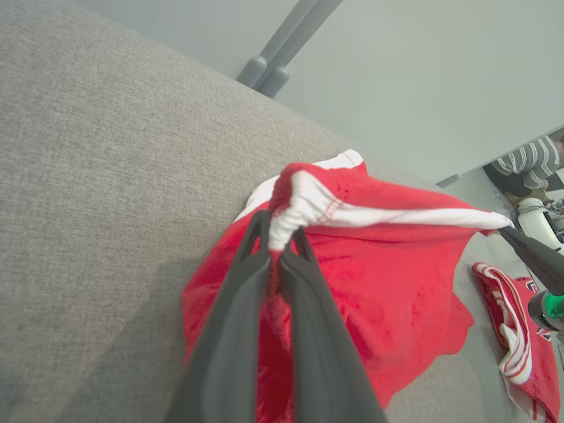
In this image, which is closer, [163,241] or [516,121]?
[163,241]

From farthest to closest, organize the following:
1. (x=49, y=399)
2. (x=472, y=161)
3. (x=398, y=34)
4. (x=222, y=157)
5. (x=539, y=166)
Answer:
1. (x=539, y=166)
2. (x=472, y=161)
3. (x=398, y=34)
4. (x=222, y=157)
5. (x=49, y=399)

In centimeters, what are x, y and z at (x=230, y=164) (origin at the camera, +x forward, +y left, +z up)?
(21.3, 3.9, 3.6)

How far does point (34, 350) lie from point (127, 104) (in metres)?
0.146

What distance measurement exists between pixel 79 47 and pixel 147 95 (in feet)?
0.171

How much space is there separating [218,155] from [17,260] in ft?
0.437

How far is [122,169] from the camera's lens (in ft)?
0.519

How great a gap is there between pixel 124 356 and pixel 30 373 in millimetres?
35

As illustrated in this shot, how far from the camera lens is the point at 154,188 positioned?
165 millimetres

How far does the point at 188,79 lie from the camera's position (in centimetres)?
23.2

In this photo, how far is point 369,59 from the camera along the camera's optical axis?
2.064ft

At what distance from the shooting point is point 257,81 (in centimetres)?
62.6

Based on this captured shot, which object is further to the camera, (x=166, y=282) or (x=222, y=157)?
(x=222, y=157)

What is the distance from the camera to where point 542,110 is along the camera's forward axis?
2.858 feet

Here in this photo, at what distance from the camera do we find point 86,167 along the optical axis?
5.74 inches

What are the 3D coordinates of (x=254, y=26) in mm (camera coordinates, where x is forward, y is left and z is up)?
(512, 51, 346)

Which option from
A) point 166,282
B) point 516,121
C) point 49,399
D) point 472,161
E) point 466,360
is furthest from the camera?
point 472,161

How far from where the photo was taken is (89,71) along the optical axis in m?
0.173

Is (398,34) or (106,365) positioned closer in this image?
(106,365)

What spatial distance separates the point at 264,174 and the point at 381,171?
0.222 metres

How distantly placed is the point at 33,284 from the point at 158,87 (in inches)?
6.12

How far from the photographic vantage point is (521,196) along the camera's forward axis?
2783 mm

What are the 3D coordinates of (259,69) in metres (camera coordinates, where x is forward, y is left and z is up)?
(0.593, 0.047, 0.304)
